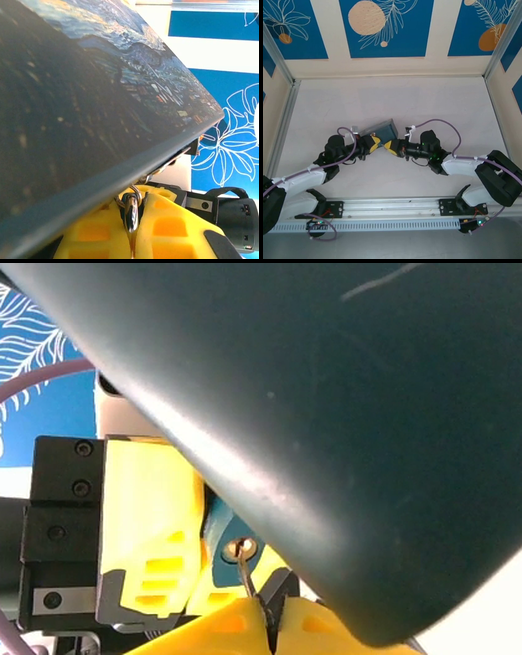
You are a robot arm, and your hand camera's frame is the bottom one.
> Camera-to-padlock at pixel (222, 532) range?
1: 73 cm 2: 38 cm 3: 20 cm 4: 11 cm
4: 11 cm
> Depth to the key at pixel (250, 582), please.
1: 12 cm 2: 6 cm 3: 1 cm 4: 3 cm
1: 12 cm
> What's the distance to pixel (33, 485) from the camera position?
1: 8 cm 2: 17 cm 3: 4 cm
2: 17 cm
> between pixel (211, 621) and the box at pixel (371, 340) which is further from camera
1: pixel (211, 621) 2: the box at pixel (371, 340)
1: pixel (211, 621)
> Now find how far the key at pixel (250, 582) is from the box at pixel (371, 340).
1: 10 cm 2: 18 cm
1: 10 cm
